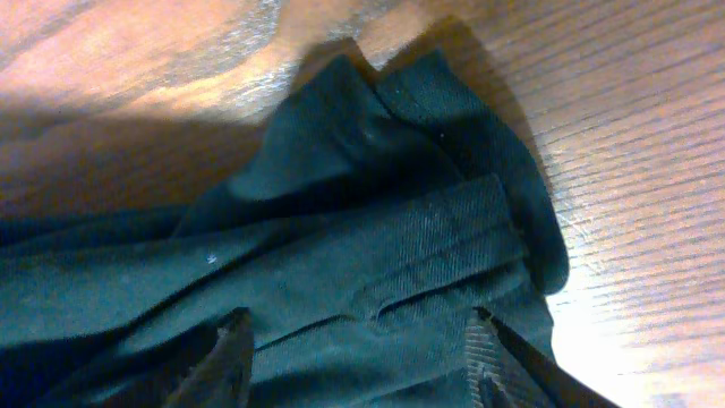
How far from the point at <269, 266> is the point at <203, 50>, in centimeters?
I get 7.6 cm.

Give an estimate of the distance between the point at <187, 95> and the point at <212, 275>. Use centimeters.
approx 6.6 cm

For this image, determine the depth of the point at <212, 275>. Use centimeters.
12.2 cm or so.

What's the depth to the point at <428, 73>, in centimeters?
Maybe 11.1 cm.

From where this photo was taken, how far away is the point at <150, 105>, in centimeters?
I'd estimate 13.8 cm.

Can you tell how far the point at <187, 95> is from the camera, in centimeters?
I'd estimate 13.3 cm.

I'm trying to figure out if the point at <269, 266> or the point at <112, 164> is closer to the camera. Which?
The point at <269, 266> is nearer the lens.

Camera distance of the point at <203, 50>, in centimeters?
I'd estimate 12.4 cm.

